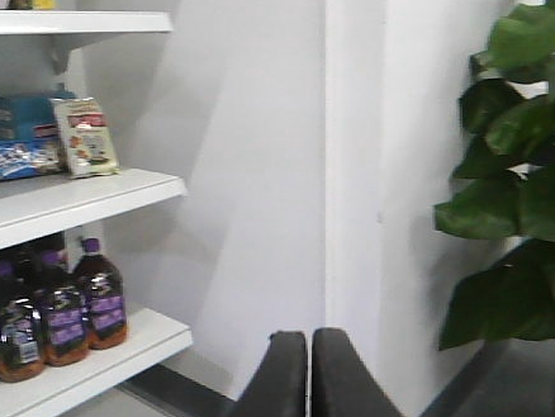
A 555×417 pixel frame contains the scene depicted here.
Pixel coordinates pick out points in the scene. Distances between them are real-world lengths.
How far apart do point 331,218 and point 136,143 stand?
0.592 m

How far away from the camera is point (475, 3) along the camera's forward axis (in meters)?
1.401

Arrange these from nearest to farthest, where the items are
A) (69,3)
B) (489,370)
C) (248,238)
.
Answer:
(248,238), (69,3), (489,370)

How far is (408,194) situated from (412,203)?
3.1cm

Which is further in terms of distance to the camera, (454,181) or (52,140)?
(454,181)

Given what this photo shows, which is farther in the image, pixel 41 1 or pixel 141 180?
pixel 141 180

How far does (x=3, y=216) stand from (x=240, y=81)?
1.819ft

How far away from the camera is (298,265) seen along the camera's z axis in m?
1.342

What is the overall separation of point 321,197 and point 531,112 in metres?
0.439

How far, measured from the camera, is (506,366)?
2.000 metres

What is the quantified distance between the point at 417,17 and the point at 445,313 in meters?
0.730

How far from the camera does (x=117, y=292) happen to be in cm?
118.2

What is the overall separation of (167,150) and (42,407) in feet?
2.206

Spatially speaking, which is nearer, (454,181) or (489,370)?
(454,181)

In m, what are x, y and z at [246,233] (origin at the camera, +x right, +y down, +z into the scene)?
(-0.069, 0.059, 1.418)

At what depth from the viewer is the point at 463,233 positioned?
1247 millimetres

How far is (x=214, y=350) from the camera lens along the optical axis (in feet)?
5.226

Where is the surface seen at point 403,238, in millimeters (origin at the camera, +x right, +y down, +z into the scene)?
(262, 64, 1284)

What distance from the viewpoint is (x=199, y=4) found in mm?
1344

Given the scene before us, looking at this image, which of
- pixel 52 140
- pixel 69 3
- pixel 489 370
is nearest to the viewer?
pixel 52 140

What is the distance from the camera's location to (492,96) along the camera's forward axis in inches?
56.03

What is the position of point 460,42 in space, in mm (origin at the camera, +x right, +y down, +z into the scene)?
(404, -365, 1370)

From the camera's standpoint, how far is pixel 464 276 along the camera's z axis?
1592 millimetres
